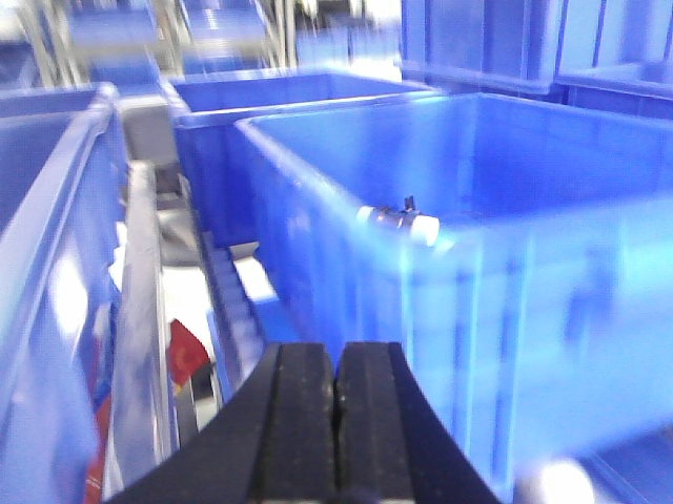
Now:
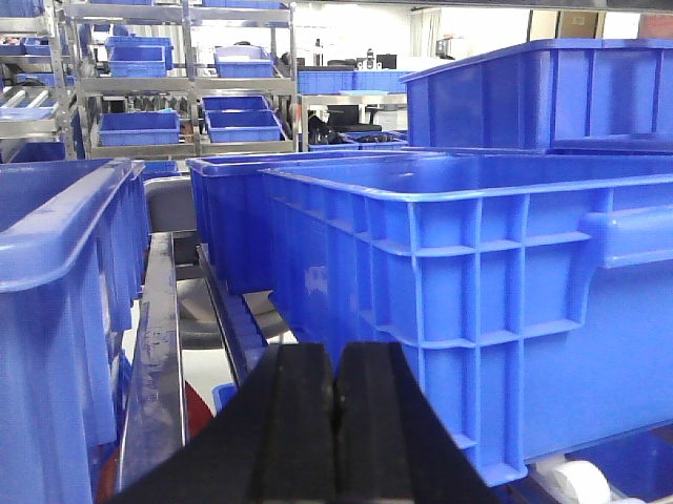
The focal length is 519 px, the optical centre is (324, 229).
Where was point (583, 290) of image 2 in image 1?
[589, 316]
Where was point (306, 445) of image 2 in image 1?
on the gripper
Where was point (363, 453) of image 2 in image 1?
on the gripper
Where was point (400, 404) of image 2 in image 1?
on the gripper
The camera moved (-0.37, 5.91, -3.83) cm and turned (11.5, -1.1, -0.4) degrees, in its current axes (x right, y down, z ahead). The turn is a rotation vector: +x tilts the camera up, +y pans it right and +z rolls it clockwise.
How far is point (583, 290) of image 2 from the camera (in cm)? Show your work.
Same point in image 1: (589, 316)
Lens distortion: small
Without the rotation = (589, 316) rotated by (-11.5, 1.1, 0.4) degrees = (616, 432)
Disparity in y = 432 - 290 = 142 px
Pixels from centre = 432 - 229 = 203 px
Depth = (focal length * move down - pixels from centre * move ahead) / disparity = (519 * 5.91 - 203 * (-3.83)) / 142 = (3067.29 - (-777.49)) / 142 = 3844.78 / 142 = 27.1 cm
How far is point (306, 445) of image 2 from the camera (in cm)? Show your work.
Same point in image 1: it moves with the camera, so can't triangulate
Depth ~ 8.0 cm
